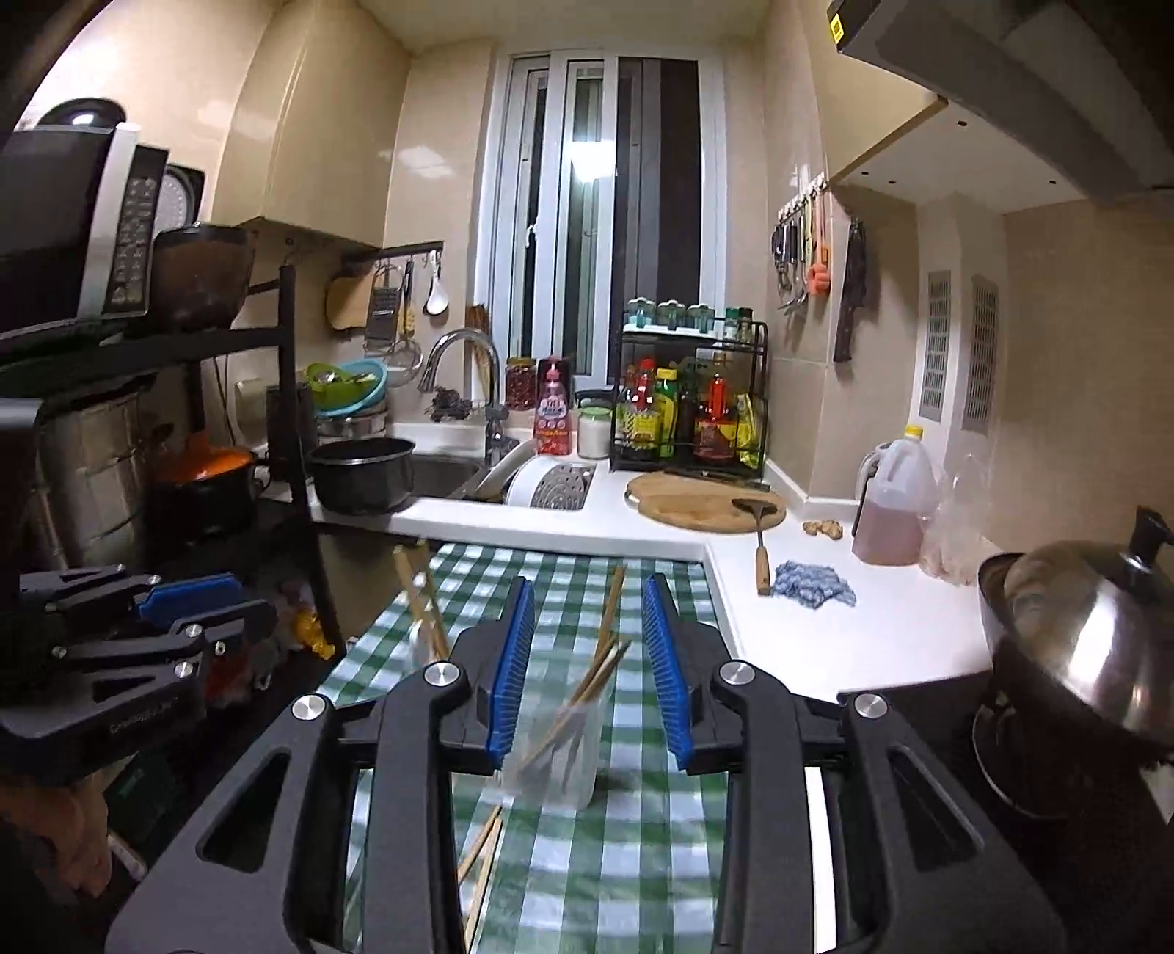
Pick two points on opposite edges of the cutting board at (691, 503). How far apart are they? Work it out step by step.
Actual span ≈ 33.6 cm
Opposite edges: (626, 493), (783, 518)
Span in the image = √((783 − 626)² + (518 − 493)²) = 159 px
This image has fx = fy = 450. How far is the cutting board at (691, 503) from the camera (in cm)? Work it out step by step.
Depth = focal length × actual span ÷ span in the image = 450 × 33.6 ÷ 159 = 95.1 cm
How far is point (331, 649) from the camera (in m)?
0.89
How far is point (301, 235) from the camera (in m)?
0.96
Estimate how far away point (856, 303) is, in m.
0.69
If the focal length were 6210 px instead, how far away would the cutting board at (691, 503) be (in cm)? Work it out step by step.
Depth = focal length × actual span ÷ span in the image = 6210 × 33.6 ÷ 159 = 1312.3 cm
